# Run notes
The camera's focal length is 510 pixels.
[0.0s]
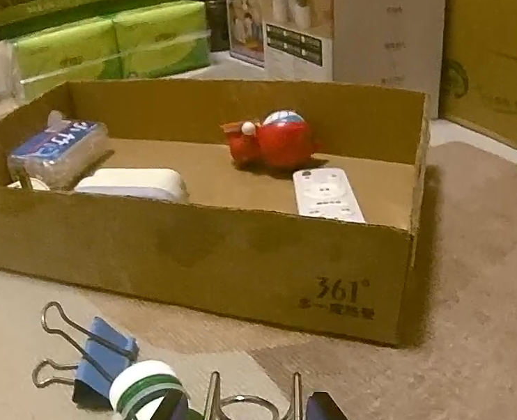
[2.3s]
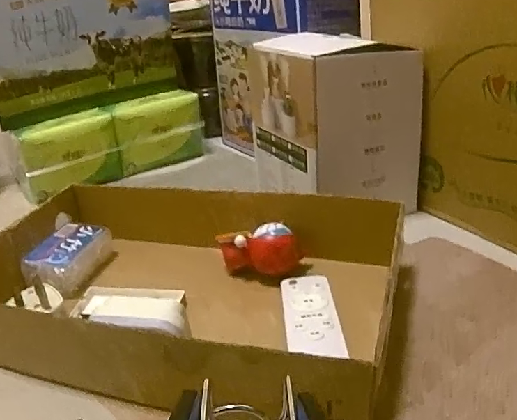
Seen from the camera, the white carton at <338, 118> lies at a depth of 47.4 cm.
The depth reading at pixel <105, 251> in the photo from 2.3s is 48.9 cm.
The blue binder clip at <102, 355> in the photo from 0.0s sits 22.8 cm from the camera.
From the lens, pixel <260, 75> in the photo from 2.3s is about 53.2 cm away.
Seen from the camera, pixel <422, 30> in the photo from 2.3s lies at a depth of 49.5 cm.
